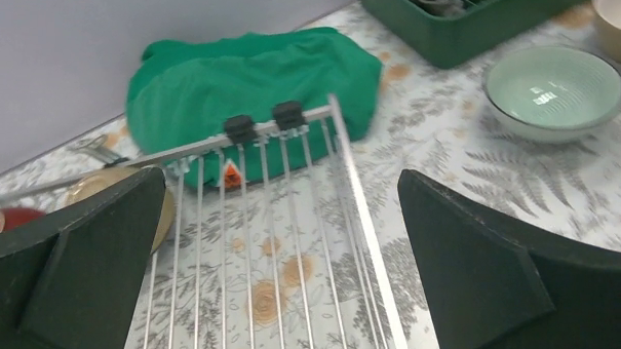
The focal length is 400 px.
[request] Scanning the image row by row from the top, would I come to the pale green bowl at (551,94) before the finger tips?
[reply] Yes.
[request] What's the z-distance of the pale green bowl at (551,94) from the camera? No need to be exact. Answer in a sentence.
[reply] I'd say 41 cm.
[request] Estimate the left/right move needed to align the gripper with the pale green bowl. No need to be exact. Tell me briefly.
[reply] Best guess: 27 cm to the right.
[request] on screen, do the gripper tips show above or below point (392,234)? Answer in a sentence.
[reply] The gripper tips appear above point (392,234) in the image.
